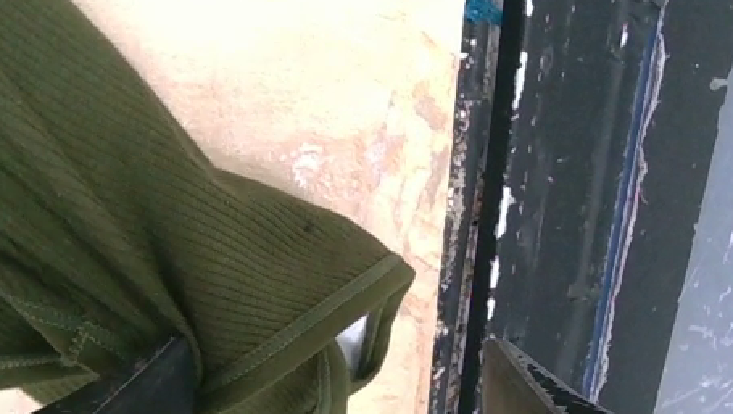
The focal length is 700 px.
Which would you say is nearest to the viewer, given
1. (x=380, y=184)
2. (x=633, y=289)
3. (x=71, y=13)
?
(x=71, y=13)

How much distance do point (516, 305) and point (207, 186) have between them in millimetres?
142

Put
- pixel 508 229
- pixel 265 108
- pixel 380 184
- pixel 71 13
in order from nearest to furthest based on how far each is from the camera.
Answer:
pixel 71 13, pixel 265 108, pixel 380 184, pixel 508 229

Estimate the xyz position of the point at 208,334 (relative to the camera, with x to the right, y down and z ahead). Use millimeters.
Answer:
(-38, 31, 166)

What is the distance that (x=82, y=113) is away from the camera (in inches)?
6.01

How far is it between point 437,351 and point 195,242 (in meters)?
0.12

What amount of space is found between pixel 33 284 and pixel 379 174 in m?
0.10

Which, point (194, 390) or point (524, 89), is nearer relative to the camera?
point (194, 390)

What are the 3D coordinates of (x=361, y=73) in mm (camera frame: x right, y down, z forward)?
(-1, -38, 204)

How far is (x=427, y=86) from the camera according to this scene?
0.22 metres

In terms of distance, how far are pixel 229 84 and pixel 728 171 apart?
0.746 ft

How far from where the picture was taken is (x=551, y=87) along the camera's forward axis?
23.9 cm

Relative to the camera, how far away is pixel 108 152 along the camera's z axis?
0.15 metres

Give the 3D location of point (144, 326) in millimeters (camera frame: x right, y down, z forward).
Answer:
(-52, 28, 161)

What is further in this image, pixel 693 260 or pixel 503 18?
pixel 693 260

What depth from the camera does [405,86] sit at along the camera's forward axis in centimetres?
21.2

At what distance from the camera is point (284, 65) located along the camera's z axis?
0.19 metres

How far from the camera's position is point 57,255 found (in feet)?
0.50

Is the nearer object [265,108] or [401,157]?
[265,108]

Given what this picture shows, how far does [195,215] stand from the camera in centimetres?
16.1

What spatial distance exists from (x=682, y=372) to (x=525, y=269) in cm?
12.9

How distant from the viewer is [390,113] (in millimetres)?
212

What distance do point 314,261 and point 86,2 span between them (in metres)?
0.08
